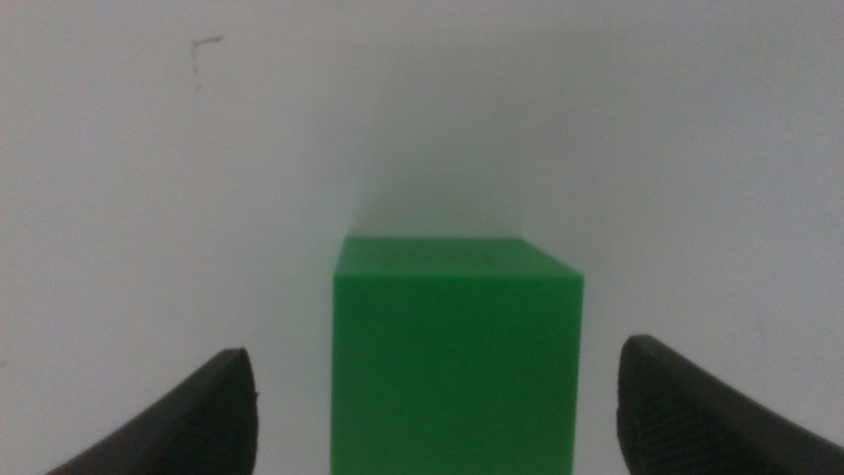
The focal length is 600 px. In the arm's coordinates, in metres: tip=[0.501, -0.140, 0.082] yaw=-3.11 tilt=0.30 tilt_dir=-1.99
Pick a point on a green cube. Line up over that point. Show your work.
Green cube: pixel (458, 308)
Where the gripper would land: (430, 367)
Offset right in the image ≈ 0.007 m
Offset up in the image ≈ 0.013 m
Image right, in the arm's axes = (cos(yaw), sin(yaw)) = (cos(-3.11), sin(-3.11)) = (-1.000, -0.032)
Image up, in the arm's axes = (-sin(yaw), cos(yaw)) = (0.032, -1.000)
Move = offset right · image right + offset up · image up = 0.007 · (-1.000, -0.032) + 0.013 · (0.032, -1.000) = (-0.007, -0.013) m
Target = tip + move = (0.501, -0.140) + (-0.007, -0.013) = (0.494, -0.153) m
Length of the move = √((-0.007)² + (-0.013)²) = 0.015 m
Lined up before the move (within 0.02 m)? 0.015 < 0.02, so yes
